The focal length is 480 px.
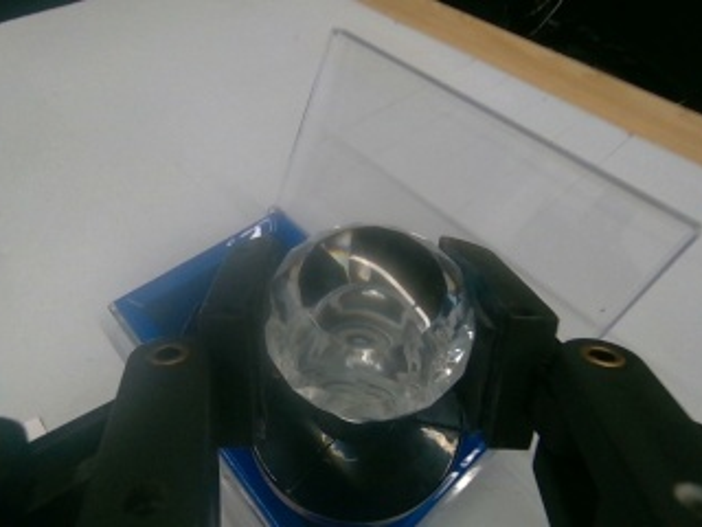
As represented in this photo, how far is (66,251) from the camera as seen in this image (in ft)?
0.714

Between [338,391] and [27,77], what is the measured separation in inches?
13.67

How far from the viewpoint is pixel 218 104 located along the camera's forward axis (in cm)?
30.4

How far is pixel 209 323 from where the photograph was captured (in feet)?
0.241

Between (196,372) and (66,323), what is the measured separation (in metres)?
0.161

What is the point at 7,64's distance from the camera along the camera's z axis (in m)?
0.314

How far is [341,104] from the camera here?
0.191 m

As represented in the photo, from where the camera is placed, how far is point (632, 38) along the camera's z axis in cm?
162.8

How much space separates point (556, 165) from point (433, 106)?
0.046m

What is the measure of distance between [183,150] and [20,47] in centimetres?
18.1

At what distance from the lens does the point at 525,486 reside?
0.557 feet

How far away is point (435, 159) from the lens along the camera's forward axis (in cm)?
17.4

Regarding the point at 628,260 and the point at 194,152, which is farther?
the point at 194,152

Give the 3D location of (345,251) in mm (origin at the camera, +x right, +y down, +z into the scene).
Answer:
(-1, -2, 92)

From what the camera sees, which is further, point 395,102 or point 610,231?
point 395,102

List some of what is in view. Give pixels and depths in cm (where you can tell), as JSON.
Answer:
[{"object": "stamp", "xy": [369, 323], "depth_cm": 8.3}, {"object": "clear hinged case", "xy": [466, 165]}]

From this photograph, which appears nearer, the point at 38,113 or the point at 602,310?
the point at 602,310

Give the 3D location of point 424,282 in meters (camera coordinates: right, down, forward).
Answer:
(0.013, 0.003, 0.088)
